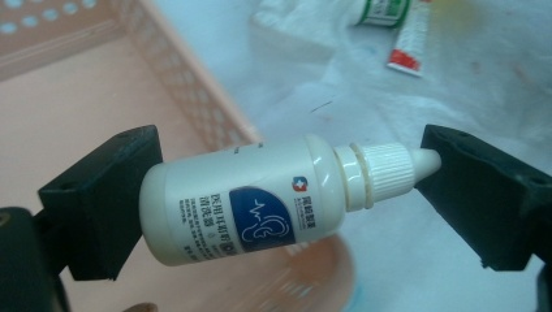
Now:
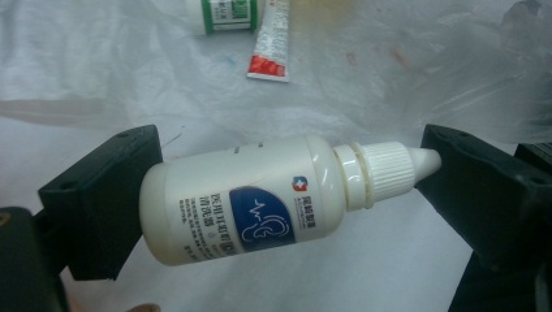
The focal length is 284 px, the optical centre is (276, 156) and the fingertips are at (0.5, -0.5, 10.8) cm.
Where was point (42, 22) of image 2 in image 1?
out of view
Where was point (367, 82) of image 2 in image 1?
[489, 90]
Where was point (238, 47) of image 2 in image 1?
[380, 40]
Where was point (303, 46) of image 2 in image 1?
[435, 49]
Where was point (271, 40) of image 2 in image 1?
[412, 39]
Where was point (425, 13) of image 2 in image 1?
[548, 39]
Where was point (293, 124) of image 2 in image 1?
[424, 112]
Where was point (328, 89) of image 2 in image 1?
[454, 89]
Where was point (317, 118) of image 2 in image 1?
[444, 111]
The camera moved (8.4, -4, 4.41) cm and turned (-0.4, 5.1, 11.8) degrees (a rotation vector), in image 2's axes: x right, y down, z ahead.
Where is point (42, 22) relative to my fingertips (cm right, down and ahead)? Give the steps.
In image 1: out of view, so can't triangulate
Depth by eye ≈ 23.1 cm
Right of the camera ≈ -19.3 cm
Down from the camera ≈ -11.0 cm
Offset = (right, down, depth) − fingertips = (-19.3, -11.0, 23.1) − (0.5, -0.5, 10.8) = (-19.8, -10.5, 12.3) cm
Would closing now pinch that exact spot? no
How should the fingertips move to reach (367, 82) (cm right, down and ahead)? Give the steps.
In image 1: (489, 90)
Lens distortion: small
Without the rotation = (489, 90) rotated by (0.4, -5.1, -11.8) degrees = (436, 54)
Shift in x = 436 − 367 = 69 px
Pixels from centre = 436 − 276 = 160 px
Depth = (focal length × move right − pixels from centre × move ahead) / shift = (284 × 8.4 − 160 × 4.41) / 69 = (2385.6 − 705.6) / 69 = 1680 / 69 = 24.3 cm
Right of the camera = (x − centre x) × depth / focal length = (367 − 276) × 24.3 / 284 = 7.8 cm
Down from the camera = (y − centre y) × depth / focal length = (82 − 156) × 24.3 / 284 = -6.3 cm
Offset = (right, down, depth) − fingertips = (7.8, -6.3, 24.3) − (0.5, -0.5, 10.8) = (7.3, -5.8, 13.5) cm
Would closing now pinch that exact spot? no
